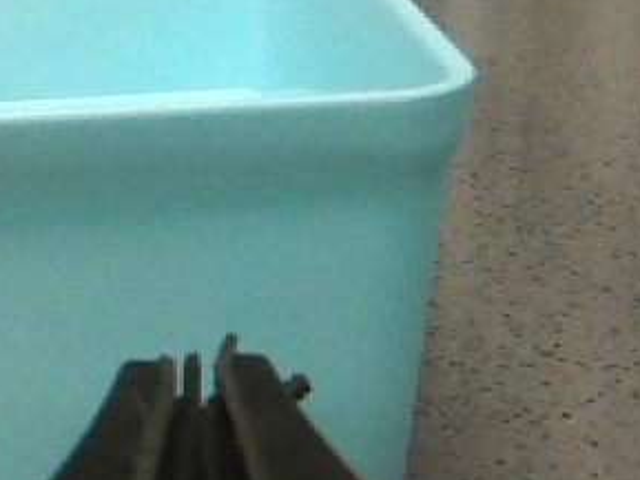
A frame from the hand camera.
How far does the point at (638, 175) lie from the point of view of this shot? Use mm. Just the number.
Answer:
413
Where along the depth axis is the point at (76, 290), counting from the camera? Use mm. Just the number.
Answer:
188
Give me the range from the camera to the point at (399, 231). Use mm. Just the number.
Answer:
191
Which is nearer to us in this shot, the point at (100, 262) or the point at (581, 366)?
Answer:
point at (100, 262)
